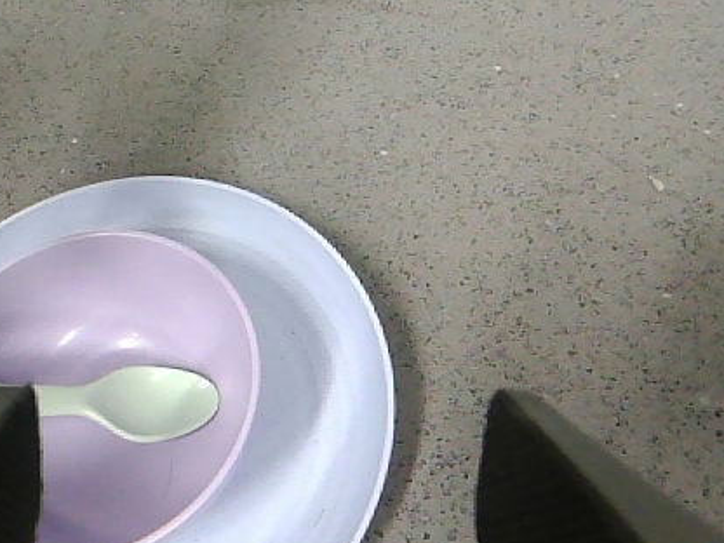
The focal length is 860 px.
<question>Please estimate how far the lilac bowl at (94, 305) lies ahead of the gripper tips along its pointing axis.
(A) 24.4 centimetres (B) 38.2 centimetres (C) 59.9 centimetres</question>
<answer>A</answer>
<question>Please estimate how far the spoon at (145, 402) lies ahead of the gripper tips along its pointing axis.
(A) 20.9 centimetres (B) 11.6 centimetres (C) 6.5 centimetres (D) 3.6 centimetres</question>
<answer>A</answer>
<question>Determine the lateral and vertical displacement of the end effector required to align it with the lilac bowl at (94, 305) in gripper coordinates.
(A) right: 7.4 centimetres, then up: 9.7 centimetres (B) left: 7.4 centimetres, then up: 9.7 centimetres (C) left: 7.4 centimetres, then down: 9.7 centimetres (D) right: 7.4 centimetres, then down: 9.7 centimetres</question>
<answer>C</answer>
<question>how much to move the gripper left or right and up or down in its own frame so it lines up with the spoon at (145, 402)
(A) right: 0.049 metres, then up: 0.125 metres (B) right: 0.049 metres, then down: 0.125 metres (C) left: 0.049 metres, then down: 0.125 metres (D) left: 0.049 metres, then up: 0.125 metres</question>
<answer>C</answer>
